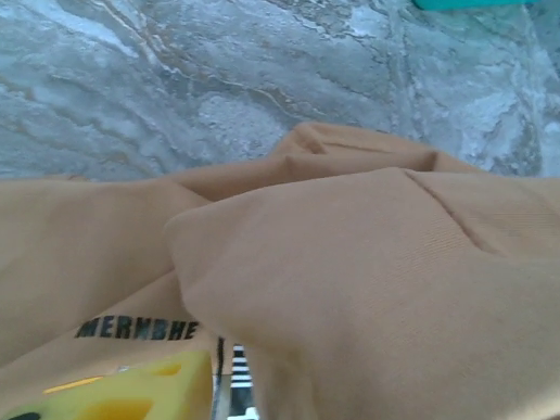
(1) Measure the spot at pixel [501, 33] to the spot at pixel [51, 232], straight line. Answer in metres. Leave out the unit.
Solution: 0.547
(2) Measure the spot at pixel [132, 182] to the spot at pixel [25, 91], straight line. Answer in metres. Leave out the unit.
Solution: 0.079
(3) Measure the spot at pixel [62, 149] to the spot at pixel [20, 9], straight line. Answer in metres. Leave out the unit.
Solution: 0.078
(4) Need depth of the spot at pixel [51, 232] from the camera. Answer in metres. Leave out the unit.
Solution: 0.166
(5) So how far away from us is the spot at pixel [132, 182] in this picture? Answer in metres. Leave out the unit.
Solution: 0.181
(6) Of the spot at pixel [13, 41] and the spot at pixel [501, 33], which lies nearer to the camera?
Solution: spot at pixel [13, 41]
